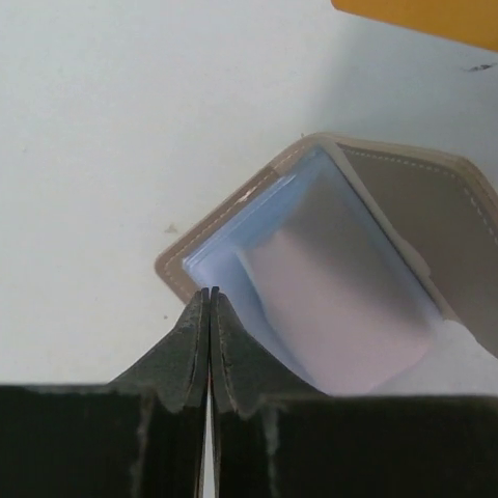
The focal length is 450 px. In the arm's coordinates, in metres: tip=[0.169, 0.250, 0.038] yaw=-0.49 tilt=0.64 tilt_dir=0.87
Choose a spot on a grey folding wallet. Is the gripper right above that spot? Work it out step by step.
Grey folding wallet: pixel (363, 232)
Where the gripper would land: (199, 278)
Gap right in the image: about 0.062 m
Gap up in the image: about 0.017 m
Image right, in the arm's axes = (cos(yaw), sin(yaw)) = (cos(-0.49), sin(-0.49)) = (0.882, -0.471)
Image up, in the arm's axes = (-sin(yaw), cos(yaw)) = (0.471, 0.882)
Move = gap right * image right + gap up * image up = 0.062 * (0.882, -0.471) + 0.017 * (0.471, 0.882) = (0.063, -0.014) m
New position = tip + move = (0.169, 0.250) + (0.063, -0.014) = (0.232, 0.236) m
Length of the move = sqrt(0.063^2 + (-0.014)^2) = 0.065 m
Lined up (within 0.02 m)? 0.065 >= 0.02, so no
